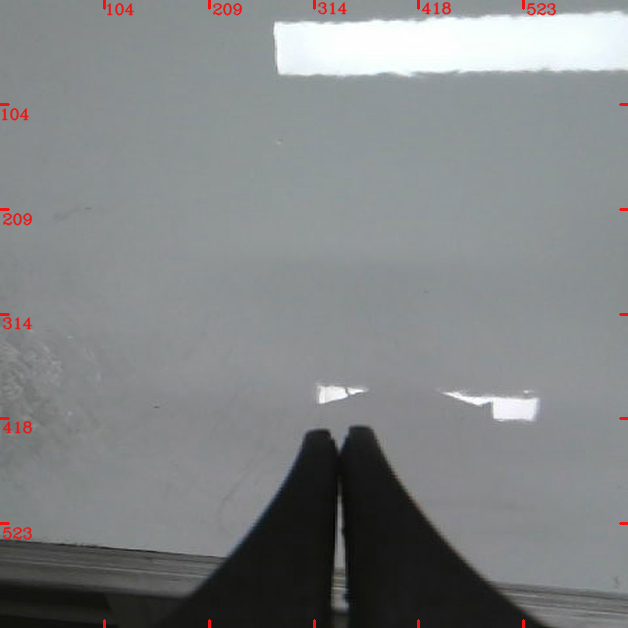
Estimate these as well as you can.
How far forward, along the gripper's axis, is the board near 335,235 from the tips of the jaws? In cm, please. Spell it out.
twenty centimetres
